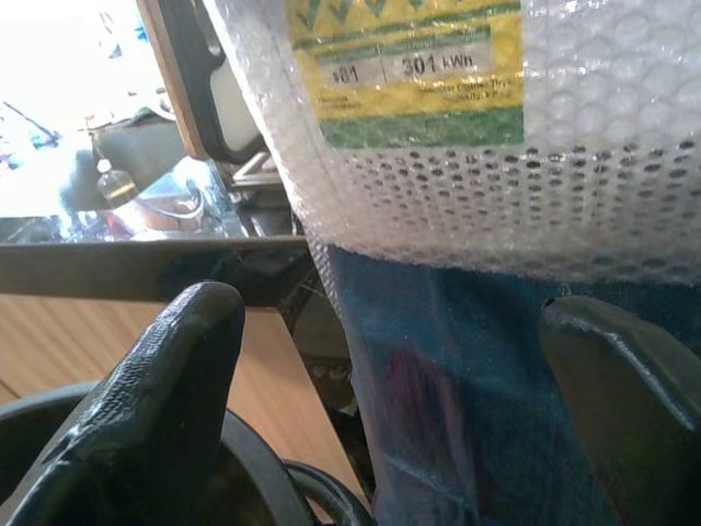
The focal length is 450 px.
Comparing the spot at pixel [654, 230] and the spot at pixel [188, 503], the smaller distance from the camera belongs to the spot at pixel [188, 503].
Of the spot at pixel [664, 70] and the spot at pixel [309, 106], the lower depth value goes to the spot at pixel [664, 70].
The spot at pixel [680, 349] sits 7.0cm from the camera.
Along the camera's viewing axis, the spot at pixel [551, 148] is 14.8cm out.
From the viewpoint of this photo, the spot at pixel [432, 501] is 37.0cm away.
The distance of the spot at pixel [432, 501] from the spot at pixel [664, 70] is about 35.5cm.
